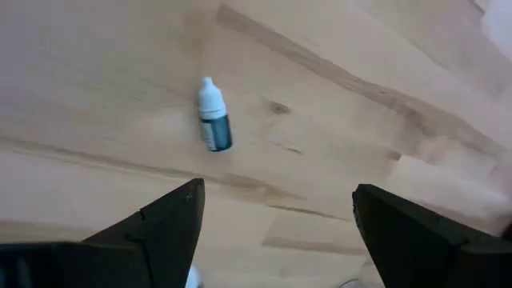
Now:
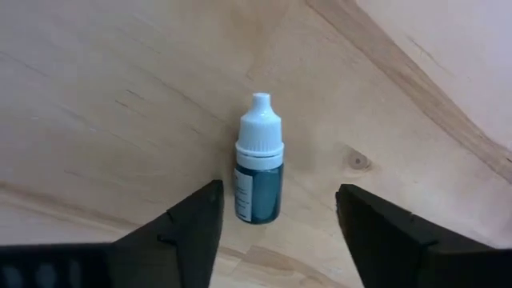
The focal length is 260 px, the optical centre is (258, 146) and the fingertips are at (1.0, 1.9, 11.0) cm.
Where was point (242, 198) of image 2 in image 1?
[207, 137]
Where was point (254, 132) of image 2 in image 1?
[205, 99]
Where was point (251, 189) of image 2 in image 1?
[211, 131]
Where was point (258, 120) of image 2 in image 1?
[206, 92]
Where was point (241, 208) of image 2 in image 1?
[208, 143]
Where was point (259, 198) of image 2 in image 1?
[218, 136]
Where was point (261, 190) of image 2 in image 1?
[217, 131]
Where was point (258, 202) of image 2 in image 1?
[218, 138]
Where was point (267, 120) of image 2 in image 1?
[212, 91]
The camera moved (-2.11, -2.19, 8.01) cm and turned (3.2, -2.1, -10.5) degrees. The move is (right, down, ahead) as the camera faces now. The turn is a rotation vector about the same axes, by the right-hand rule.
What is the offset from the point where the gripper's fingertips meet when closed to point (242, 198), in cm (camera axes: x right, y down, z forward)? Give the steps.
Same point in image 1: (207, 137)
Lens distortion: small
Corrected for the turn = (207, 137) rotated by (-3.2, 2.1, 10.5) degrees = (218, 143)
Parallax in y = 143 − 198 = -55 px
Pixels from centre = 143 − 146 = -3 px
Depth = (focal length × move down − pixels from centre × move ahead) / parallax = (260 × (-2.19) − (-3) × 8.01) / (-55) = (-569.4 − (-24.03)) / (-55) = -545.37 / (-55) = 9.9 cm
Right of the camera = (x − centre x) × depth / focal length = (242 − 258) × 9.9 / 260 = -0.6 cm
Down from the camera = (y − centre y) × depth / focal length = (198 − 146) × 9.9 / 260 = 2.0 cm
From the fingertips = (right, down, depth) − fingertips = (-0.6, 2.0, 9.9) − (1.0, 1.9, 11.0) = (-1.6, 0.1, -1.1) cm
Would the fingertips close on that exact spot? yes
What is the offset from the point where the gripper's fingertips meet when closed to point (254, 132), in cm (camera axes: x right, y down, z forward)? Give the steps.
Same point in image 1: (205, 99)
Lens distortion: small
Corrected for the turn = (205, 99) rotated by (-3.2, 2.1, 10.5) degrees = (223, 106)
Parallax in x = 223 − 254 = -31 px
Pixels from centre = 223 − 258 = -35 px
Depth = (focal length × move right − pixels from centre × move ahead) / parallax = (260 × (-2.11) − (-35) × 8.01) / (-31) = (-548.6 − (-280.35)) / (-31) = -268.25 / (-31) = 8.7 cm
Right of the camera = (x − centre x) × depth / focal length = (254 − 258) × 8.7 / 260 = -0.1 cm
Down from the camera = (y − centre y) × depth / focal length = (132 − 146) × 8.7 / 260 = -0.5 cm
From the fingertips = (right, down, depth) − fingertips = (-0.1, -0.5, 8.7) − (1.0, 1.9, 11.0) = (-1.1, -2.4, -2.3) cm
Would the fingertips close on that exact spot? no
